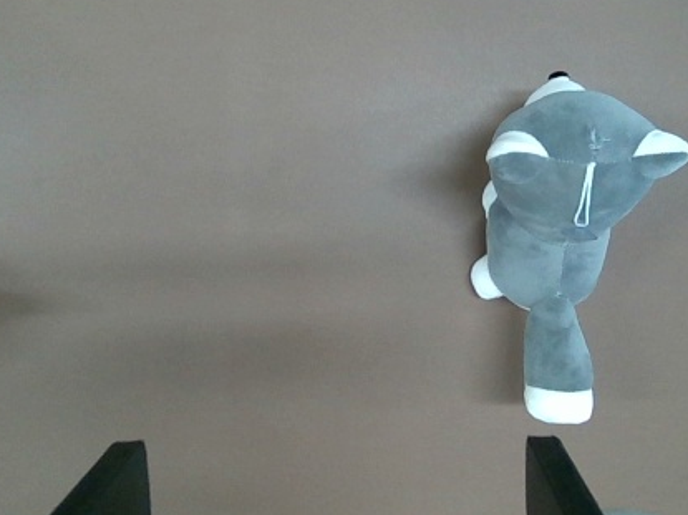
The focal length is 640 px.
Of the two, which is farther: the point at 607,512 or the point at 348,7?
the point at 607,512

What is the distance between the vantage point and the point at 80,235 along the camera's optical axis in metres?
0.605

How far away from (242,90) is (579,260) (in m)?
0.328

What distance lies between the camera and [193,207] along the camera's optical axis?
597mm

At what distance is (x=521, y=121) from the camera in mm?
439

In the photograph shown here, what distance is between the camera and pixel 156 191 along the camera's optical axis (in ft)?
1.955

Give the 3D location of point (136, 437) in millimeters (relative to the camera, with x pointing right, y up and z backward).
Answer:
(-195, -170, -628)

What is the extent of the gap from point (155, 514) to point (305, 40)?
46.9cm

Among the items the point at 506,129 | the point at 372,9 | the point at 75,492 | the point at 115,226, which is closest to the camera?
the point at 75,492

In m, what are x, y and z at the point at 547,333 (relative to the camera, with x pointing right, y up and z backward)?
(0.161, -0.060, -0.501)

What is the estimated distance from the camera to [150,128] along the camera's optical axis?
58.8 cm

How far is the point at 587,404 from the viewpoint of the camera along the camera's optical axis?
19.58 inches

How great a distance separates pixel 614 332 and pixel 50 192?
53.9 cm

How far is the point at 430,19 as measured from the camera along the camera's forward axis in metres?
0.563

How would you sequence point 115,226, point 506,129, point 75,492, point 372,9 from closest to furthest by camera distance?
point 75,492 → point 506,129 → point 372,9 → point 115,226

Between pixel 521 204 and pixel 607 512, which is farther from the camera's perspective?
pixel 607 512

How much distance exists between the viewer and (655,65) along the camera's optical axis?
559mm

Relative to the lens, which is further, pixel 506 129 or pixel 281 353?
pixel 281 353

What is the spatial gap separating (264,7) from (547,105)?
27.8 cm

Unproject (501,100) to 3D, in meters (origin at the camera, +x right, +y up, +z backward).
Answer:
(0.144, 0.144, -0.570)

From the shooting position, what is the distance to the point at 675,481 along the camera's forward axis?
610mm

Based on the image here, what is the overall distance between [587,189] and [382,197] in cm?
20.5

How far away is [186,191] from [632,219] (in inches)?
16.26
